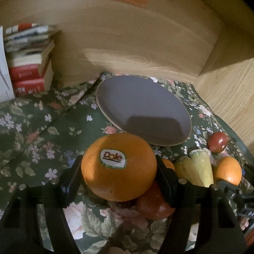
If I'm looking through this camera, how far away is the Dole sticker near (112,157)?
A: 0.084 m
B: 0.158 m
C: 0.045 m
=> A
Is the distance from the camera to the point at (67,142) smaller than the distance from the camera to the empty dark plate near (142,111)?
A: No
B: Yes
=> B
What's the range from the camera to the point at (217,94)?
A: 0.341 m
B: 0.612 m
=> A
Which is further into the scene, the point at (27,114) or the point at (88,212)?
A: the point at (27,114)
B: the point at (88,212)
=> A
